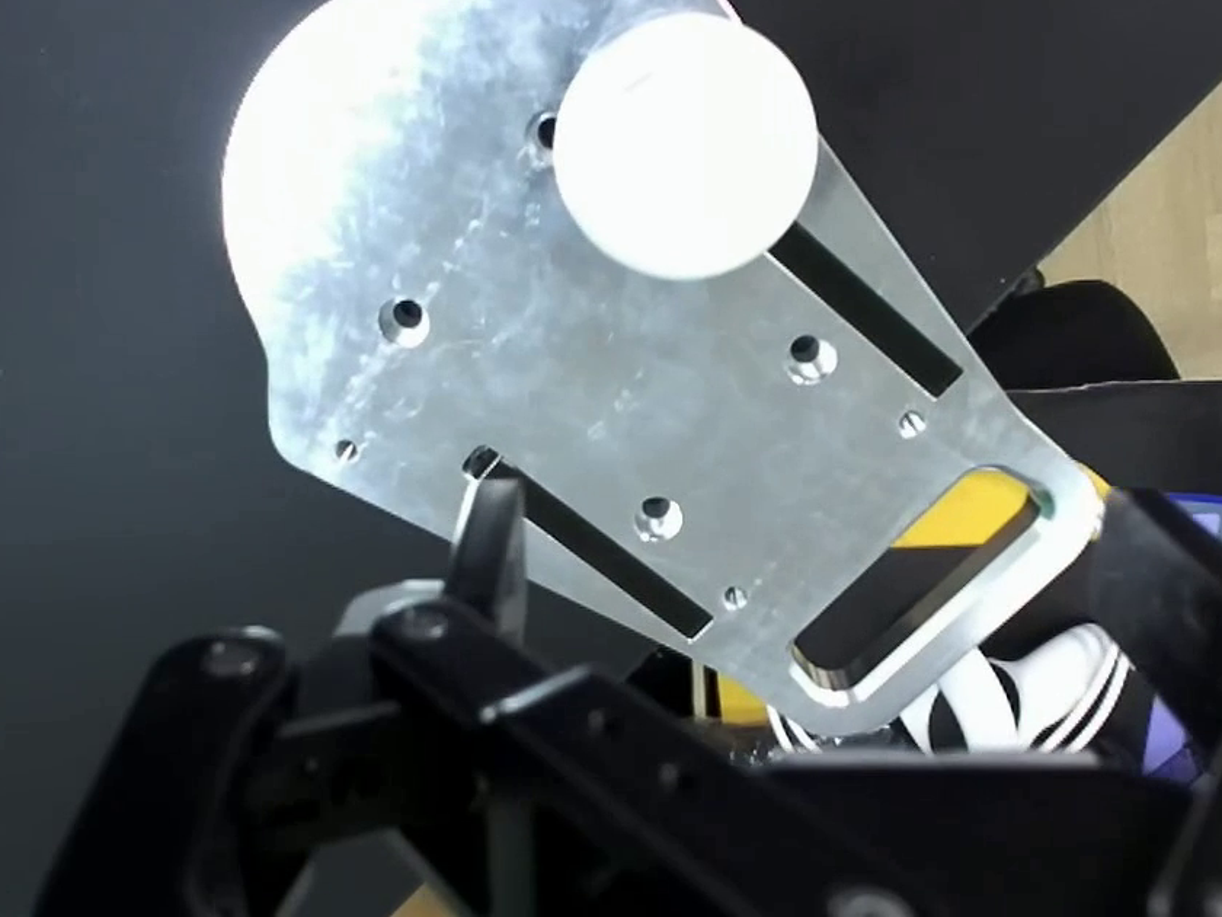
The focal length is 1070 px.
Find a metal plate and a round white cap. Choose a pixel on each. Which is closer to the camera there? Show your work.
Metal plate: pixel (594, 368), depth ≈ 32.1 cm
Round white cap: pixel (685, 128), depth ≈ 20.3 cm
Depths: 20.3 < 32.1
Closer: round white cap
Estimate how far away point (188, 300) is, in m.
0.334
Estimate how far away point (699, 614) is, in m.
0.351
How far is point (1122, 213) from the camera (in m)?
1.101
